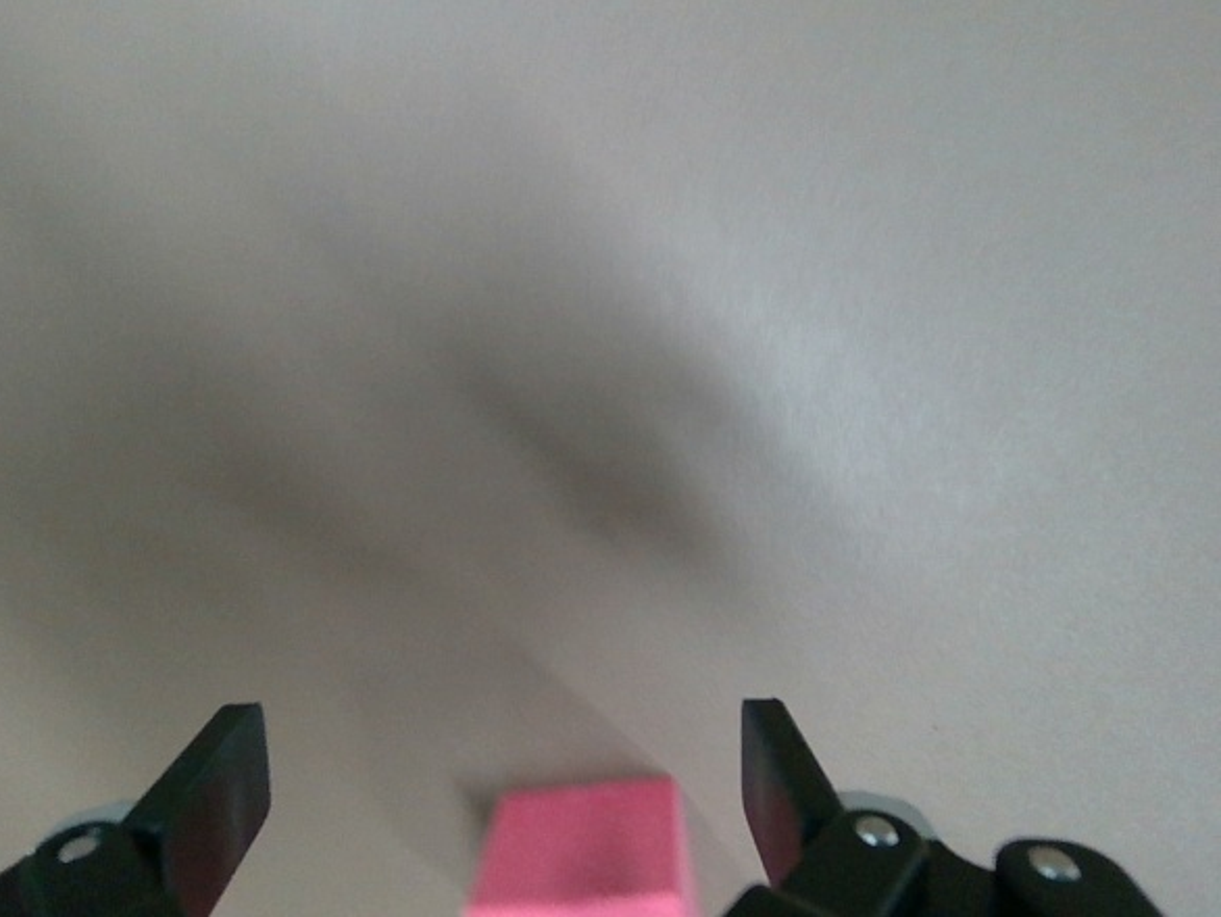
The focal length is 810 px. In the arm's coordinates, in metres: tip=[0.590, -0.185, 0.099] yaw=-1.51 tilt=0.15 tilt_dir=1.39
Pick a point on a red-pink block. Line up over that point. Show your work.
Red-pink block: pixel (569, 849)
Going straight down, the gripper lands at: (571, 574)
Gap right in the picture: about 0.003 m
Gap up in the picture: about -0.076 m
Picture right, in the arm's axes = (cos(yaw), sin(yaw)) = (cos(-1.51), sin(-1.51)) = (0.061, -0.998)
Picture up, in the arm's axes = (-sin(yaw), cos(yaw)) = (0.998, 0.061)
Move = gap right * picture right + gap up * picture up = 0.003 * (0.061, -0.998) + (-0.076) * (0.998, 0.061) = (-0.076, -0.008) m
New position = tip + move = (0.590, -0.185) + (-0.076, -0.008) = (0.514, -0.193) m
Distance to move = sqrt((-0.076)^2 + (-0.008)^2) = 0.076 m
Lined up already (within 0.02 m)? 0.076 >= 0.02, so no
